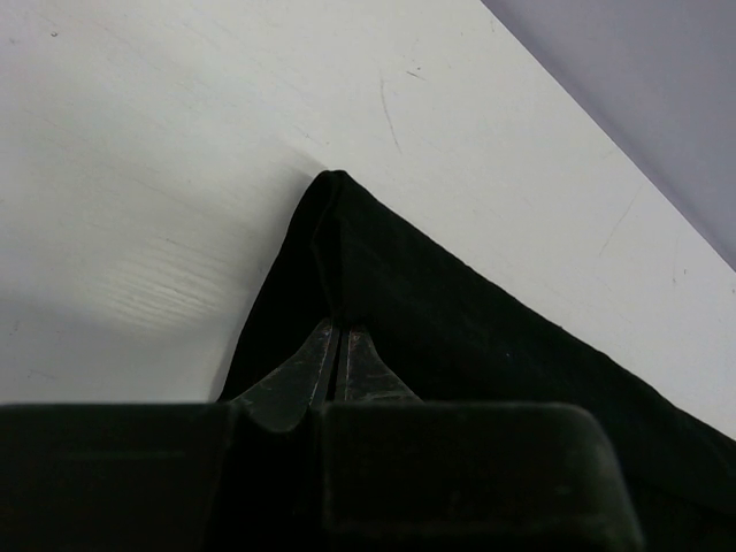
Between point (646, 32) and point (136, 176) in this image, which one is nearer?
point (136, 176)

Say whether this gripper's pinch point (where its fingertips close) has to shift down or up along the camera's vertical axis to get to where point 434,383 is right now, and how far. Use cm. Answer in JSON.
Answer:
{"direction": "down", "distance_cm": 3.7}

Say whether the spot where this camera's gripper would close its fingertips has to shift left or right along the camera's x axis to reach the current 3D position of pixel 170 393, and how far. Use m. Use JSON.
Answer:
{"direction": "left", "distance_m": 0.070}

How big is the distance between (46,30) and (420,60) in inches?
7.15

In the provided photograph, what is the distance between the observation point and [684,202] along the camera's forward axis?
1.362ft

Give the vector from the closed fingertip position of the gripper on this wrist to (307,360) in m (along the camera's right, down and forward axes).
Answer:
(-0.007, 0.002, -0.045)

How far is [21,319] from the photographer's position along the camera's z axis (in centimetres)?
15.5

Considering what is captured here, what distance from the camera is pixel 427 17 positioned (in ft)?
0.869

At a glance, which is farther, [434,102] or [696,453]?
[696,453]

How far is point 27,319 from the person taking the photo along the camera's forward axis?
15.6 cm

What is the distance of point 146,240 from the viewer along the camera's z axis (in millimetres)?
178

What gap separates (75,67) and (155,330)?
0.342 feet

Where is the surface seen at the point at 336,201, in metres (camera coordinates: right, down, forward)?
(-0.011, -0.036, 0.210)

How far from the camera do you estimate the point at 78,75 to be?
169 mm

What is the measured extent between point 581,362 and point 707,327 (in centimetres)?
22.8

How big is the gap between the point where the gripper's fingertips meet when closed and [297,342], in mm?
55

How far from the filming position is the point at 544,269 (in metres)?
0.307

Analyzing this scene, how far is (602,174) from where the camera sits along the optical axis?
35.3cm

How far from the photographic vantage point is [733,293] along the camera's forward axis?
1.553ft

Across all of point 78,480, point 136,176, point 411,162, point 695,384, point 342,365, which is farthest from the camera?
point 695,384

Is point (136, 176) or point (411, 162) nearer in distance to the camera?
point (136, 176)

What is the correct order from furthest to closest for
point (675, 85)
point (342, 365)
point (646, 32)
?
point (675, 85)
point (646, 32)
point (342, 365)

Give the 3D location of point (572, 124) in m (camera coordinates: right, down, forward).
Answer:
(0.159, -0.116, 0.335)

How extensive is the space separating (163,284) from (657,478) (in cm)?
38.5

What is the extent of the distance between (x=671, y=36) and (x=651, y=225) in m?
0.164

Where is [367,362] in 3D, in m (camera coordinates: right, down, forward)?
(0.002, 0.019, 0.103)
